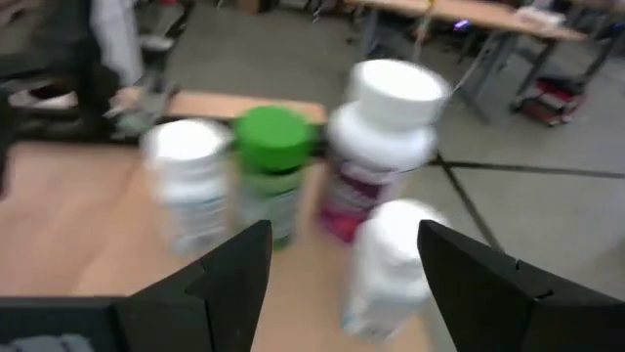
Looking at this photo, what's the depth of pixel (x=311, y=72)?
268.8 centimetres from the camera.
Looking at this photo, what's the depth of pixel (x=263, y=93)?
231.4 centimetres from the camera.
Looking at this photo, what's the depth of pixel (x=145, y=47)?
226.2 centimetres from the camera.
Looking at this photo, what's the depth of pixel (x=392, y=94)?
16.8 centimetres from the camera.
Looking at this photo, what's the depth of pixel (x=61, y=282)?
32.9 centimetres from the camera.
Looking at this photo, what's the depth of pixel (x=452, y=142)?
225.3 centimetres from the camera.
